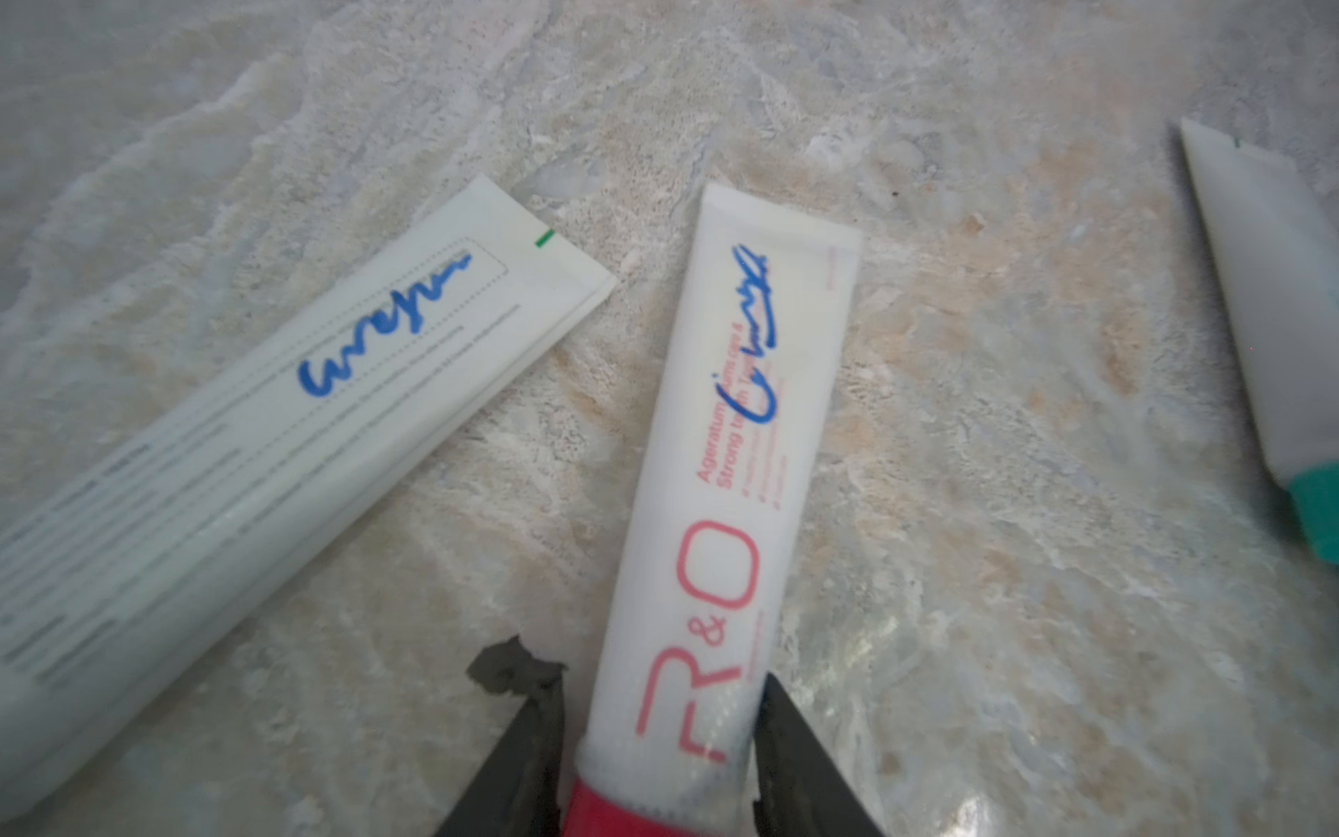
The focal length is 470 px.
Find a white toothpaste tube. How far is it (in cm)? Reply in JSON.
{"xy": [760, 323], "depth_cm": 11.0}
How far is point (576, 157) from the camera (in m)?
0.139
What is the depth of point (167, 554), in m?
0.081
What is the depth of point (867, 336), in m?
0.134
